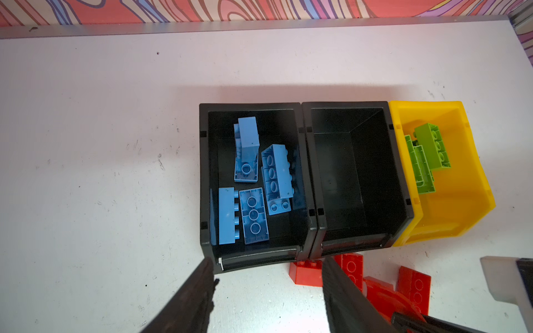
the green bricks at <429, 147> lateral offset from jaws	23.8 cm to the right
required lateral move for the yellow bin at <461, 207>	Right
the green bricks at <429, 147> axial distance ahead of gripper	19.1 cm
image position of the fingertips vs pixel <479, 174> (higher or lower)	Lower
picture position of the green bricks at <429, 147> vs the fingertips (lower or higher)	Higher
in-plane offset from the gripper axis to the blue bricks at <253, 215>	1.8 cm to the left, 8.2 cm down
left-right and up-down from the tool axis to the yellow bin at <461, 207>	28.7 cm to the right, 9.0 cm down
